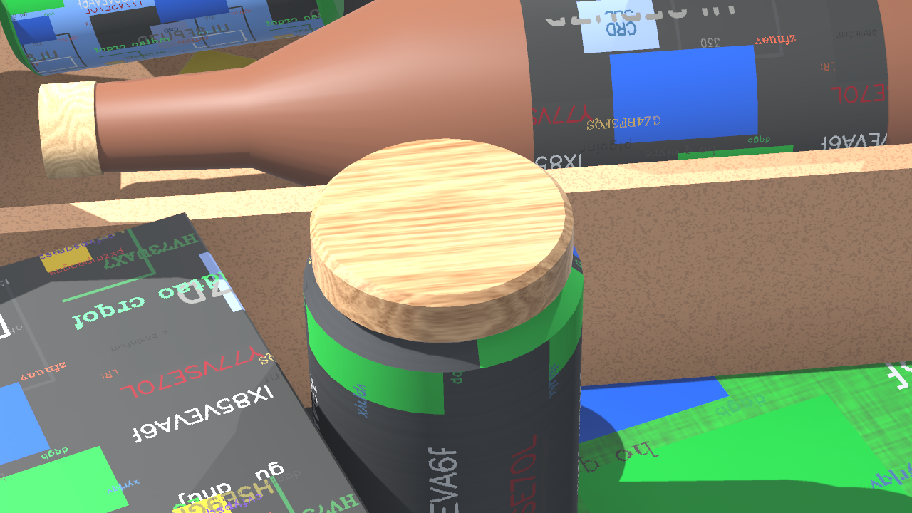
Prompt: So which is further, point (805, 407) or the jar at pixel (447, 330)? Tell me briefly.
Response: The more distant is point (805, 407).

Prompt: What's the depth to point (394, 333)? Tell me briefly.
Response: That's 53.0 cm.

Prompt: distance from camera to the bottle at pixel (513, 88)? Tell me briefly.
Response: 69.0 cm.

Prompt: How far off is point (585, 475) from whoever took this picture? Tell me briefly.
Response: I'd say 65.6 cm.

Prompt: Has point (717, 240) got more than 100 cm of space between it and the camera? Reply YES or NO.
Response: NO

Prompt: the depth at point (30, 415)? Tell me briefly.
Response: Maybe 55.1 cm.

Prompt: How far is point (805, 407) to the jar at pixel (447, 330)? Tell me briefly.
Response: Around 18.5 cm.

